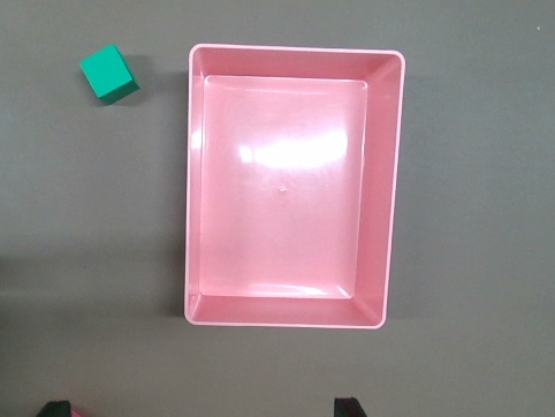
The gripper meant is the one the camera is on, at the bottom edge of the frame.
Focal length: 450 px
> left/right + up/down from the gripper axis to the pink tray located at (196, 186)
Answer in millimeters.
left: 33 millimeters / up: 86 millimeters
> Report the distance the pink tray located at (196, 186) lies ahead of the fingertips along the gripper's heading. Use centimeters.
about 42.6 centimeters
